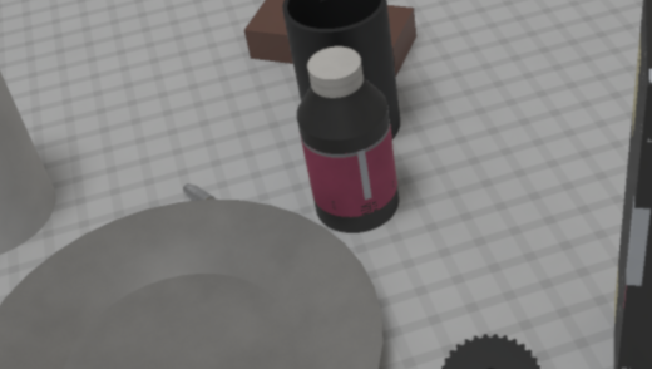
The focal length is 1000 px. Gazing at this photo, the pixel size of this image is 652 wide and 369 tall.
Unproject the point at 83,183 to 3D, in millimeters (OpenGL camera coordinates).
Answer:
(-164, 0, -690)

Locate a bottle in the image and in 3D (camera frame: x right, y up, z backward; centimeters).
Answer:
[347, 144], at (1.3, 2.3, -57.0)

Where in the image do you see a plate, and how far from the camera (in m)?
(174, 358), 0.564 m

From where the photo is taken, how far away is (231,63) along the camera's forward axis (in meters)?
0.77

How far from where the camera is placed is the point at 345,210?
0.61 meters

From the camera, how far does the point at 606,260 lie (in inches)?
22.64

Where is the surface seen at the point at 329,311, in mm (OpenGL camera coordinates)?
(2, -72, -563)

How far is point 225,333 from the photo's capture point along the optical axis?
22.52 inches

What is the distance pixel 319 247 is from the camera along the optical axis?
0.59 metres

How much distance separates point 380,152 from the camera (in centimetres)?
58.6

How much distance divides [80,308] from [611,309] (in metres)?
0.31

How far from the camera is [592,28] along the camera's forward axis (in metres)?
0.74

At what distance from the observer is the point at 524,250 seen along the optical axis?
0.59 meters
